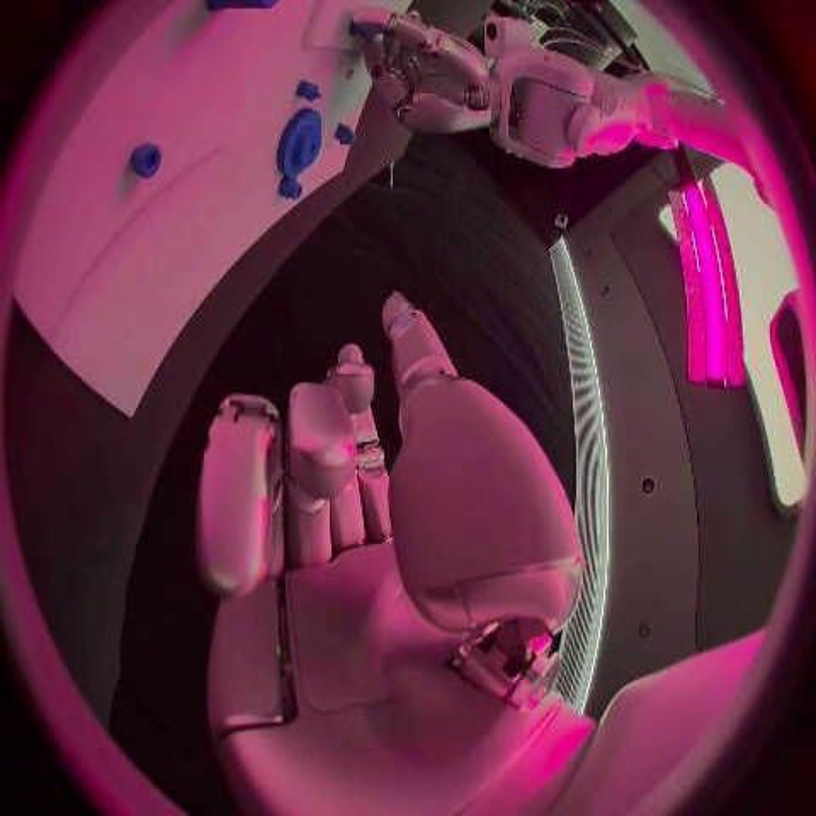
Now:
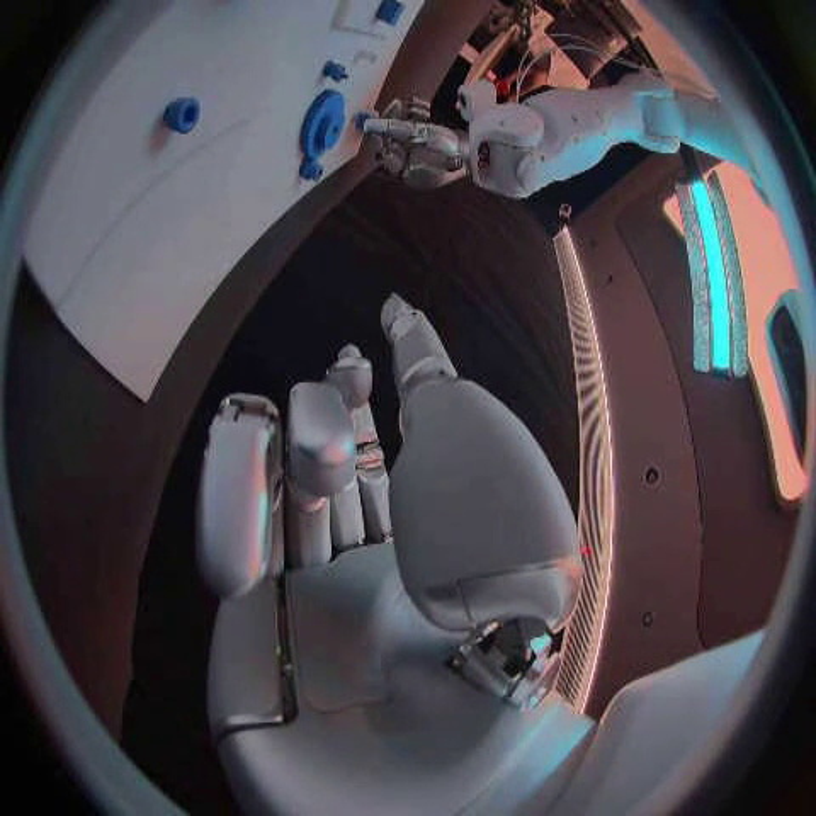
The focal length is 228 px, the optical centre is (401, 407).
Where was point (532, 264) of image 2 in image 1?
[528, 275]
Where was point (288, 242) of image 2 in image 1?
[273, 257]
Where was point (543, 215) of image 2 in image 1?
[539, 225]
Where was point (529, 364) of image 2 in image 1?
[524, 375]
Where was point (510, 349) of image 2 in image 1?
[505, 360]
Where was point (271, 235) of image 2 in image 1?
[254, 252]
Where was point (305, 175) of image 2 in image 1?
[284, 194]
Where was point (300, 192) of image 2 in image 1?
[280, 211]
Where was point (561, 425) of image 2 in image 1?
[556, 435]
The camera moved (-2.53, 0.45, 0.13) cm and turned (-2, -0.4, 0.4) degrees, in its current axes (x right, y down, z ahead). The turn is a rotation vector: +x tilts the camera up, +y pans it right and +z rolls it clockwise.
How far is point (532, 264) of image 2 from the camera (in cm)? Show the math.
In image 1: (528, 275)
Lens distortion: too large to triangulate
Estimated depth ≈ 157.1 cm
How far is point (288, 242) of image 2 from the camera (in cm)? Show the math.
In image 1: (273, 257)
Lens distortion: too large to triangulate
Estimated depth ≈ 27.5 cm
